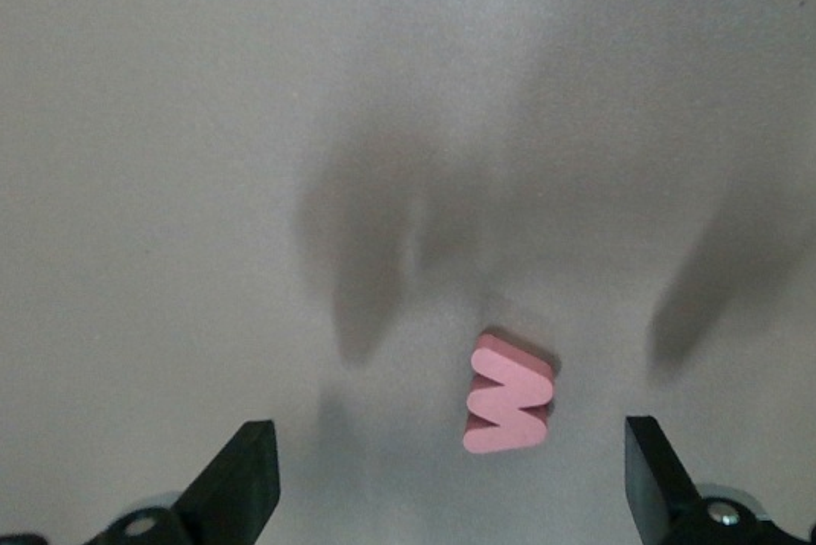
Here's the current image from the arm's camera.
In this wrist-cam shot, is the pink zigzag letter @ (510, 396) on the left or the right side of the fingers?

Right

